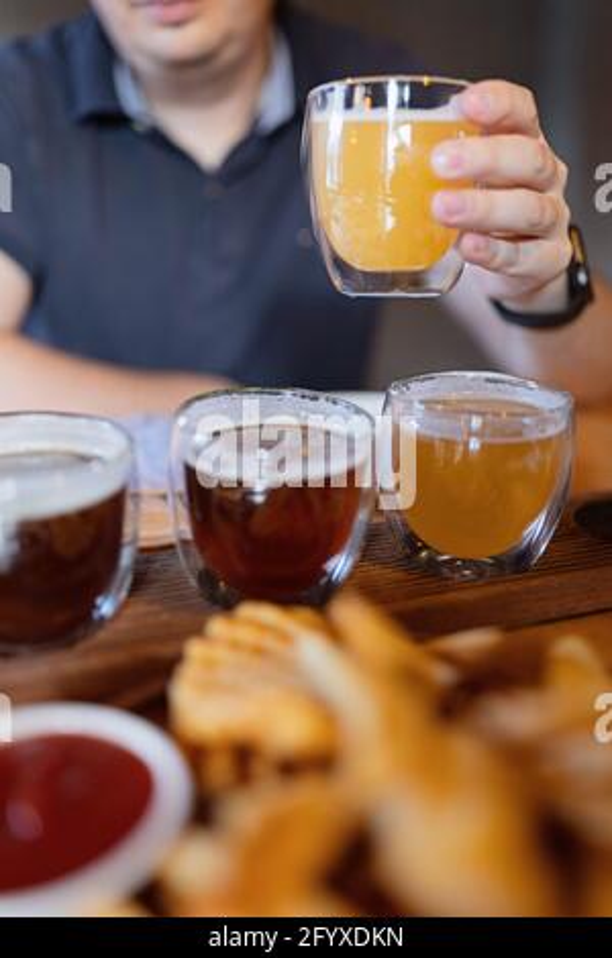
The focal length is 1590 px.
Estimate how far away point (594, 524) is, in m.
0.637
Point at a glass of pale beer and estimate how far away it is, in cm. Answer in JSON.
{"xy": [382, 182], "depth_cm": 61.9}
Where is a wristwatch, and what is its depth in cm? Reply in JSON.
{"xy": [574, 290], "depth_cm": 79.4}
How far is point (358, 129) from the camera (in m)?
0.617
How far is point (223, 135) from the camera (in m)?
1.070
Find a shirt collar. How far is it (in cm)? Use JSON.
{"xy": [268, 98], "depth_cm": 106.8}
